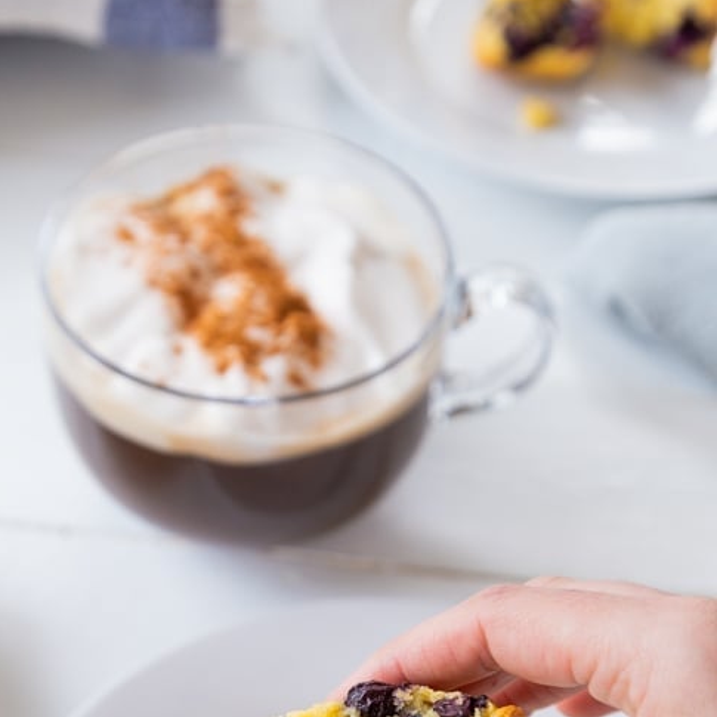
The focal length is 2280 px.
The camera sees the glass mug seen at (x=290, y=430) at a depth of fifty centimetres.
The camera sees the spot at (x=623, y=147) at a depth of sixty-four centimetres.
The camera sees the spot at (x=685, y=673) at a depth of forty centimetres.
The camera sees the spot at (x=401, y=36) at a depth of sixty-six centimetres.
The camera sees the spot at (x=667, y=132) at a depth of sixty-five centimetres.
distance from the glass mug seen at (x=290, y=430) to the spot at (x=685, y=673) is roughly fourteen centimetres
